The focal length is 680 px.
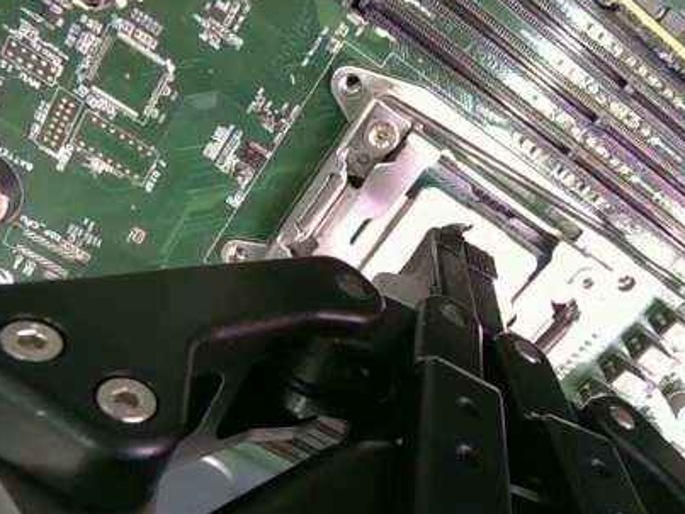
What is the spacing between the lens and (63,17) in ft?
0.548

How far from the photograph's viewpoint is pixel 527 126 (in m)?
0.168

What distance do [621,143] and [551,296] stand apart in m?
0.044

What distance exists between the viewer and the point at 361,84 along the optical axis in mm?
167

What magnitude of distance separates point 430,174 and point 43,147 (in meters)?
0.099

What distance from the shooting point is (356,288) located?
0.115 m

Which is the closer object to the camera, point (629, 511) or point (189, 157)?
point (629, 511)

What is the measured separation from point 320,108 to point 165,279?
0.087 metres

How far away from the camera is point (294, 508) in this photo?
2.91 inches

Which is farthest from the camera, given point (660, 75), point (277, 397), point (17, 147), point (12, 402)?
point (17, 147)

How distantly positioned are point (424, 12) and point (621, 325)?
105mm

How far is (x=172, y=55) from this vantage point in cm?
16.9

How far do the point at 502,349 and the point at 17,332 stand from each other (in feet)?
0.264

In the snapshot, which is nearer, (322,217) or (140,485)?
(140,485)

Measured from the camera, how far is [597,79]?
16.1cm

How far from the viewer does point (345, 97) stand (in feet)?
0.553

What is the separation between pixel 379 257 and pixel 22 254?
3.93 inches

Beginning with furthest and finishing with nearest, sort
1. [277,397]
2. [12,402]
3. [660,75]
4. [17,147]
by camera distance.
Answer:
1. [17,147]
2. [660,75]
3. [277,397]
4. [12,402]

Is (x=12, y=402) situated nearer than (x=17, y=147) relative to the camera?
Yes

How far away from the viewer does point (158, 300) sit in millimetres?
92

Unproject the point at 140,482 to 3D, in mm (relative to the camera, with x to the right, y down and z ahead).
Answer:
(-22, 24, 72)

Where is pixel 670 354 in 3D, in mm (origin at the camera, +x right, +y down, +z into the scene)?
(98, 29, 191)

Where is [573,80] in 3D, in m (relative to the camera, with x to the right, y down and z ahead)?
(0.056, -0.043, 0.162)
